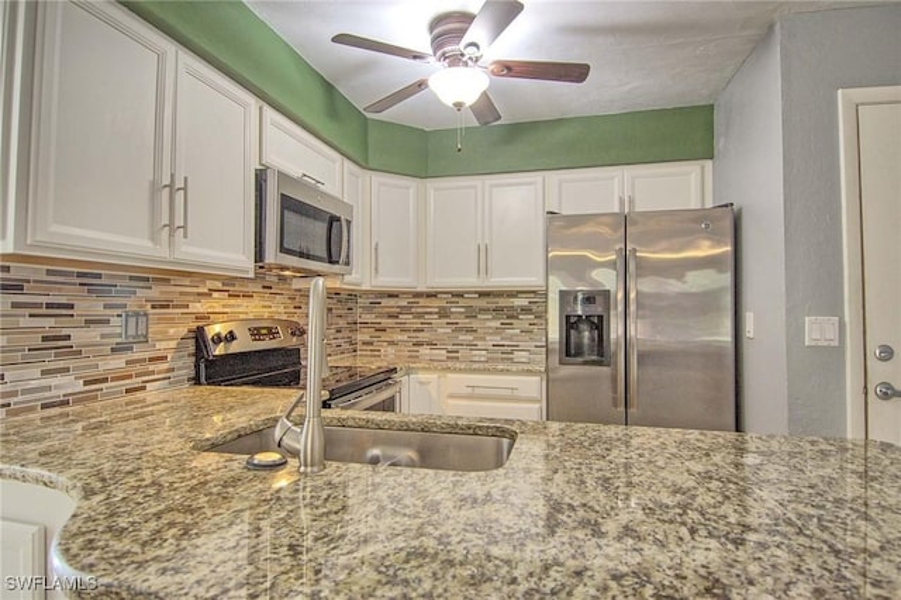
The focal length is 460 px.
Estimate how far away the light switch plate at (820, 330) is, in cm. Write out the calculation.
Edges: (804, 331), (839, 331)
Actual size ≈ 13.5 cm
Size in the image = 839 − 804 = 35 px
Distance = focal length × actual size / size in the image = 460 × 13.5 / 35 = 177.4 cm
